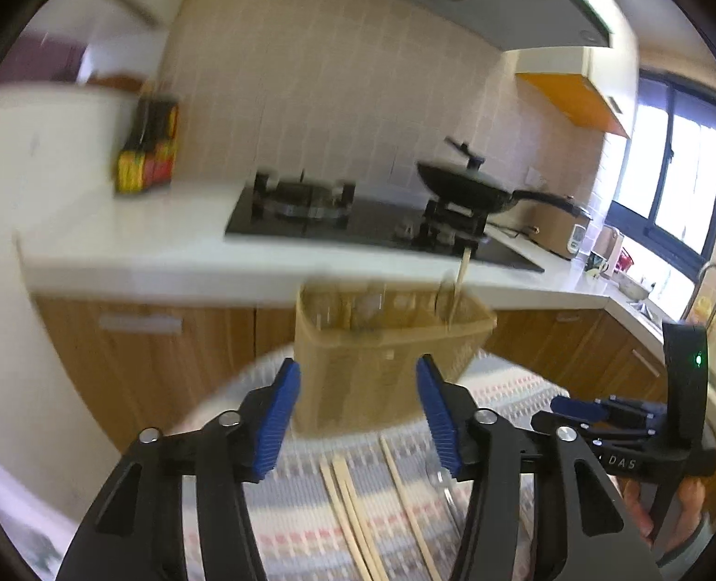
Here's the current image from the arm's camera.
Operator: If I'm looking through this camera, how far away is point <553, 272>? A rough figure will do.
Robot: 0.69 metres
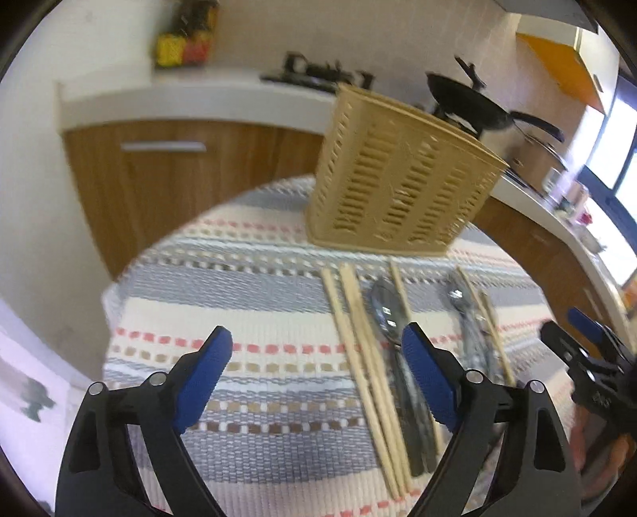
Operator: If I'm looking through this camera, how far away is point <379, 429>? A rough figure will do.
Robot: 0.15 metres
